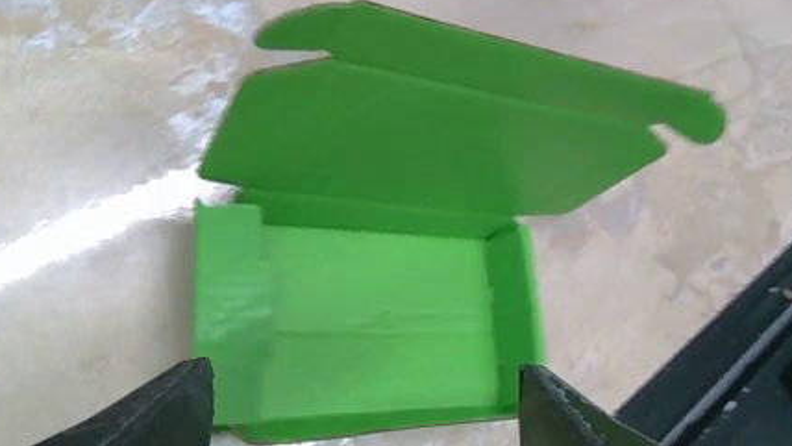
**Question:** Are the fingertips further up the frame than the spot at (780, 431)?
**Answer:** Yes.

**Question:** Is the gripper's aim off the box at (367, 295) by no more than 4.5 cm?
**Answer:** No.

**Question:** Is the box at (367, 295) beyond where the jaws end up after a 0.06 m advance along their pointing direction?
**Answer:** Yes.

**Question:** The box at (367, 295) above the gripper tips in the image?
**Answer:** Yes.

